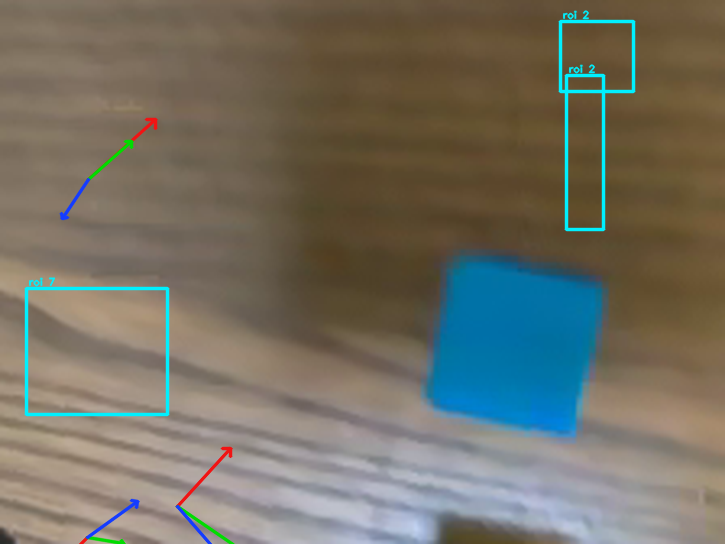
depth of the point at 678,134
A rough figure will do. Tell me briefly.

20 cm.

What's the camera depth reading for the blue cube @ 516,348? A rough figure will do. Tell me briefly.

About 18 cm from the camera.

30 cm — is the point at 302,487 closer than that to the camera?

Yes

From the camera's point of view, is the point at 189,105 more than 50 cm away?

No

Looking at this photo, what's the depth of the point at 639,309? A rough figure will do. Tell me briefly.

20 cm.

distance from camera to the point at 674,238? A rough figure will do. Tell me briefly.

20 cm from the camera.

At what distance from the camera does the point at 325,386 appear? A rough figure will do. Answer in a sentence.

The depth is 22 cm.

